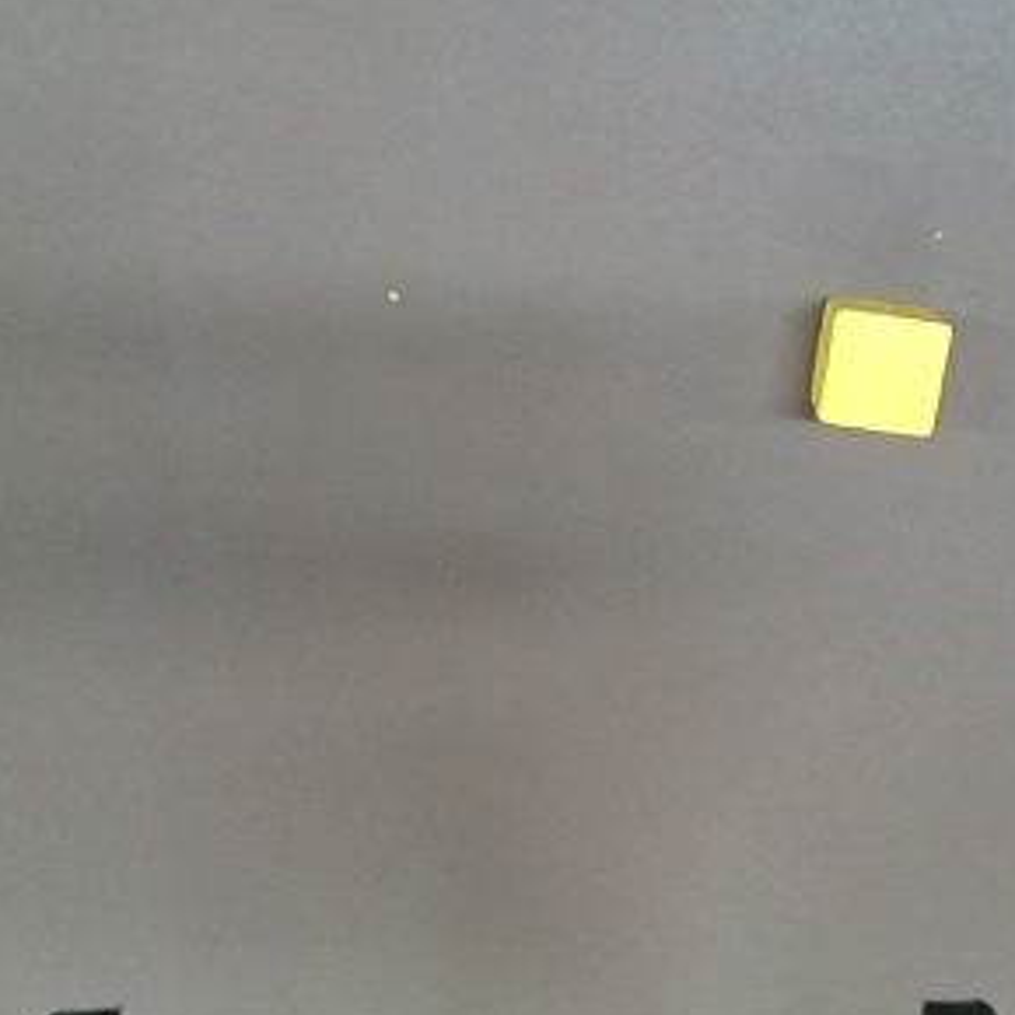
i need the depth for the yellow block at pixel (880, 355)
56.8 cm.
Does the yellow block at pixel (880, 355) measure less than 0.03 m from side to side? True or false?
False.
